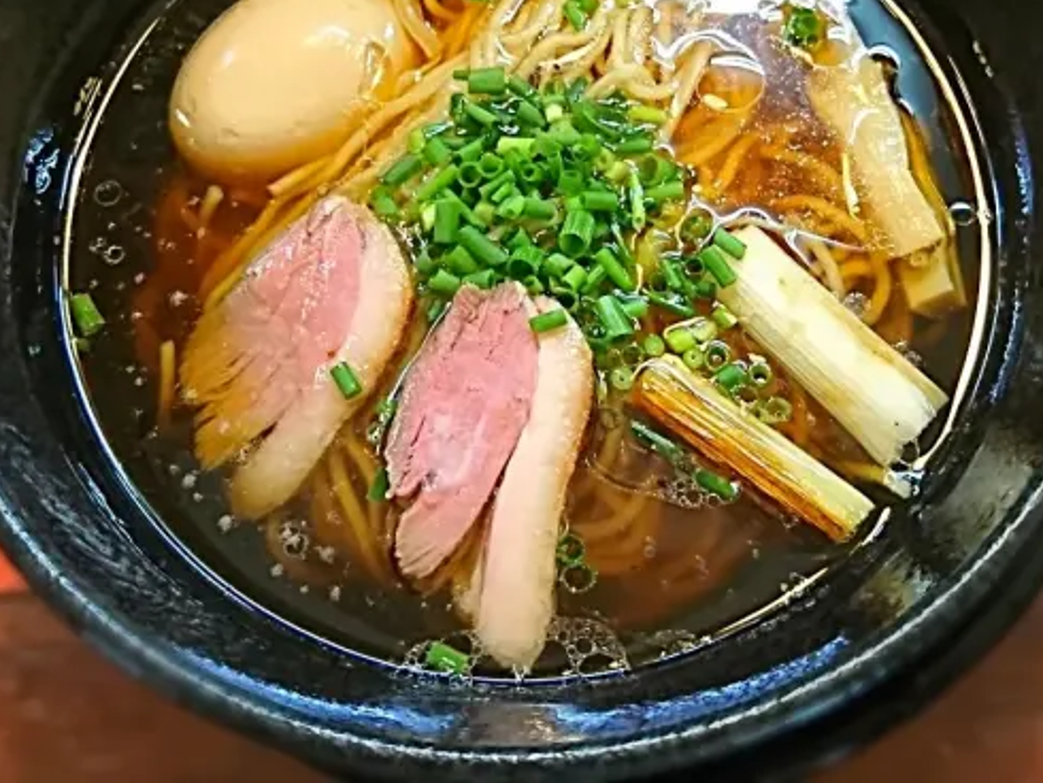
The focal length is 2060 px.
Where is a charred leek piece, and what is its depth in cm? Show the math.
Location: (829, 350)
Opposite edges: (737, 237), (918, 435)
Apparent size = √((918 - 737)² + (435 - 237)²) = 268 px
Actual size ≈ 5.4 cm
Distance = focal length · actual size / apparent size = 2060 · 5.4 / 268 = 41.5 cm
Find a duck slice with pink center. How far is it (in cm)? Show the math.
Location: (492, 458)
Opposite edges: (488, 654), (497, 288)
Apparent size = √((497 - 488)² + (654 - 288)²) = 366 px
Actual size ≈ 7.2 cm
Distance = focal length · actual size / apparent size = 2060 · 7.2 / 366 = 40.5 cm
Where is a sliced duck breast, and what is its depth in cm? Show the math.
Location: (531, 505)
Opposite edges: (501, 662), (569, 322)
Apparent size = √((569 - 501)² + (662 - 322)²) = 347 px
Actual size ≈ 6.8 cm
Distance = focal length · actual size / apparent size = 2060 · 6.8 / 347 = 40.4 cm
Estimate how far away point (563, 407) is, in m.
0.407
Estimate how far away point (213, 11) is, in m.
0.465
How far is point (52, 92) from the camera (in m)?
0.440
